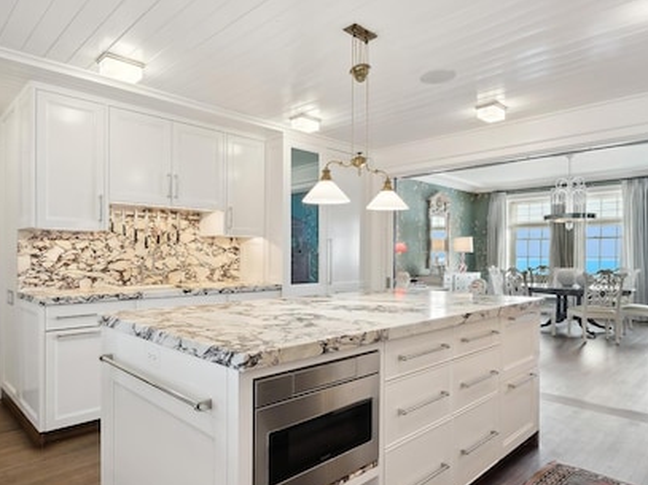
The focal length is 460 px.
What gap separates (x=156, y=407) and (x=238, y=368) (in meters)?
0.55

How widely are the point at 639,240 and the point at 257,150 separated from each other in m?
7.42

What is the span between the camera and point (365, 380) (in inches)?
66.2

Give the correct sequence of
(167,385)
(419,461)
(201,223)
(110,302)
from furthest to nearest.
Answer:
(201,223), (110,302), (419,461), (167,385)

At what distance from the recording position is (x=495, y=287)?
832 centimetres

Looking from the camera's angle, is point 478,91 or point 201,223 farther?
point 201,223

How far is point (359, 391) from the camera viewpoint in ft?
5.43

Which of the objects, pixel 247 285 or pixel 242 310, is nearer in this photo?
pixel 242 310

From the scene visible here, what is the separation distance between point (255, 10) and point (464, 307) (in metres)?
1.86

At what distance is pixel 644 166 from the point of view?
27.3 ft

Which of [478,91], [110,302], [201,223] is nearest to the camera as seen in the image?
[110,302]

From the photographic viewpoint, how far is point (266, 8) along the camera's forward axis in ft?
7.71

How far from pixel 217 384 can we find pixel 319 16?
1.97m

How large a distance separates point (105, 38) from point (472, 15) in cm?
200

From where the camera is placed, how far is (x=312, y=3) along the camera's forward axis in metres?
2.33

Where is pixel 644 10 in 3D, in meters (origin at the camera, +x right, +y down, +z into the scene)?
(1.57, -1.15, 2.53)

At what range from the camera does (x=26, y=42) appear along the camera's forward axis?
2.54 meters

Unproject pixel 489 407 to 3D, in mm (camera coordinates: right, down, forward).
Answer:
(859, 878, 2508)

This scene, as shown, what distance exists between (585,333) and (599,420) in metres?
3.58

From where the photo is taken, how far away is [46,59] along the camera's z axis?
278 cm

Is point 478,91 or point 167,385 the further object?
point 478,91

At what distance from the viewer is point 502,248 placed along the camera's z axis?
10.3 metres

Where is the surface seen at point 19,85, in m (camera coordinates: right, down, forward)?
(-2.10, -1.09, 3.02)
